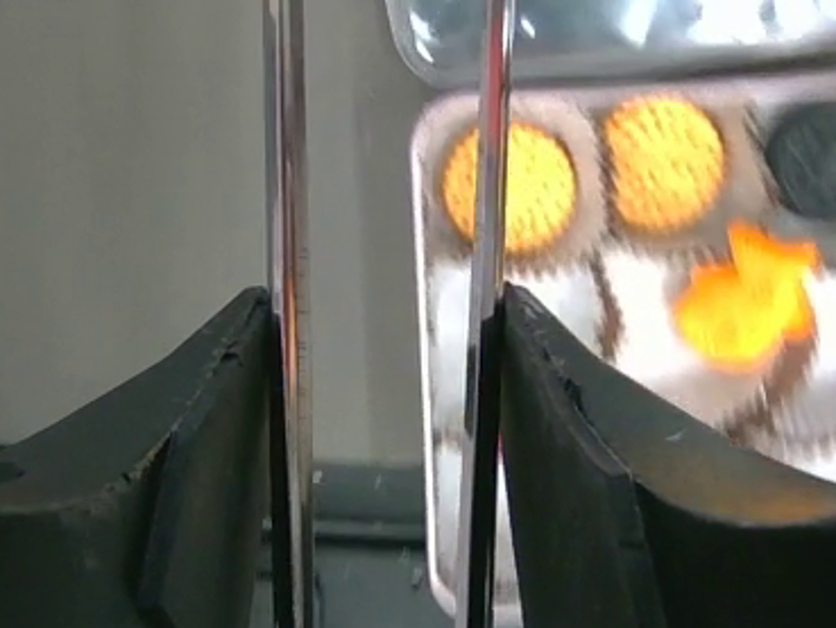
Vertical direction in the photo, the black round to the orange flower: down.
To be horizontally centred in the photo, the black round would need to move left.
